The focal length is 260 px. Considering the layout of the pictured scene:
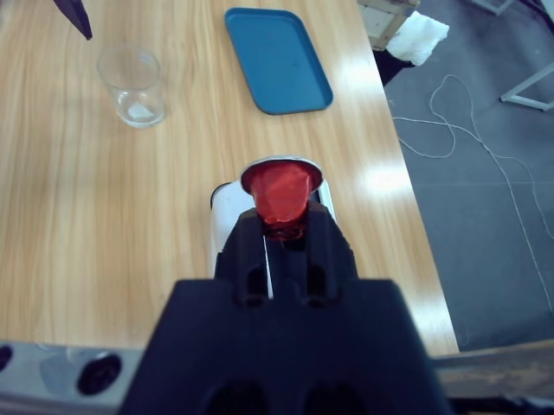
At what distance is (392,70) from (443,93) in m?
0.725

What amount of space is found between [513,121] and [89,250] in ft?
9.897

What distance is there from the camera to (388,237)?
47.8 cm

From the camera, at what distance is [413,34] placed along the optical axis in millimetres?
1334

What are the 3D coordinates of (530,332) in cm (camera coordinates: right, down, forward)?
(155.4, 71.5, 157.2)

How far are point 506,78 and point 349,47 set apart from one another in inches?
109.12

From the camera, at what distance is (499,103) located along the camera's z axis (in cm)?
216.0

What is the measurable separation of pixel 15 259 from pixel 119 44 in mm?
354

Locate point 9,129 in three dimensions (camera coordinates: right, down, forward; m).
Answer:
(-0.365, -0.120, 0.326)

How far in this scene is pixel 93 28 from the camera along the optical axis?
15.74 inches

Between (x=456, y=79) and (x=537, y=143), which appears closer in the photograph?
(x=456, y=79)

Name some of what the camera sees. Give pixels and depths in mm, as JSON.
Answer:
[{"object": "red capsule", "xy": [281, 193], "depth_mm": 102}]

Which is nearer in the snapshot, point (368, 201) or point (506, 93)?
point (368, 201)

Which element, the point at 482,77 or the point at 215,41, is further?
the point at 482,77

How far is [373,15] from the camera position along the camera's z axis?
3.564 ft

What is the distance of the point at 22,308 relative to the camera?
0.285m

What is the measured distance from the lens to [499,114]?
6.946 ft

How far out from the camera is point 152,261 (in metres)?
0.343
